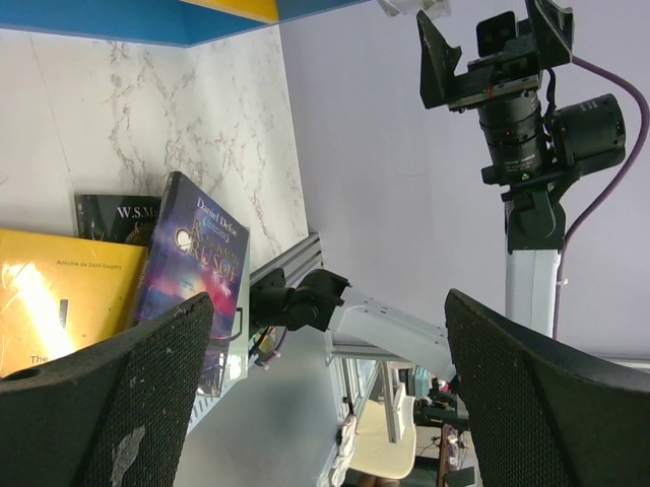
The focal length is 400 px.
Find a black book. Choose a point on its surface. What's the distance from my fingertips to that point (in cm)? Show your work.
Where the fingertips would meet: at (326, 294), depth: about 14.9 cm
Black book: at (118, 218), depth: about 39.0 cm
Forward = object depth - fingertip depth = 39.0 - 14.9 = 24.1 cm
Right of the fingertips: about -20.8 cm
Down from the fingertips: about -4.4 cm
Total distance = sqrt(forward^2 + right^2 + down^2) = sqrt(24.1^2 + (-20.8)^2 + (-4.4)^2) = 32.1 cm
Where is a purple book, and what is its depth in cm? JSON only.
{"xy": [197, 248], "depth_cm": 43.8}
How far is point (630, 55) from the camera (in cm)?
62.7
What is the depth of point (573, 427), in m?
0.07
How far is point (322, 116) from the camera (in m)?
0.82
